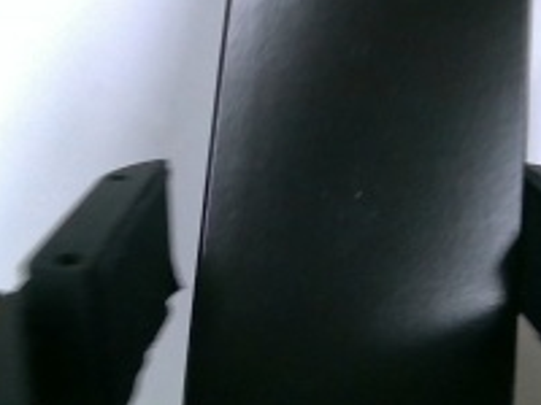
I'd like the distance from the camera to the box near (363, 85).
In this image, the depth of the box near (363, 85) is roughly 93 mm.
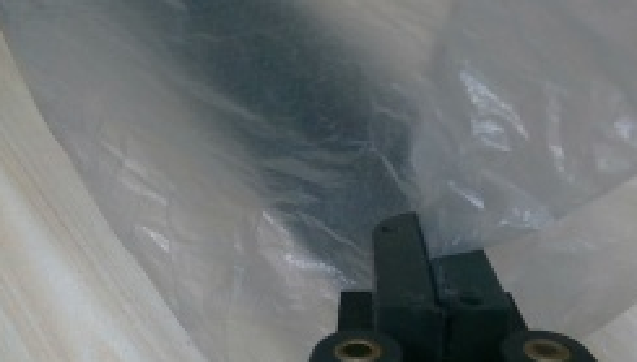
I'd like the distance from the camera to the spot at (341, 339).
In this image, the depth of the spot at (341, 339) is roughly 75 mm.
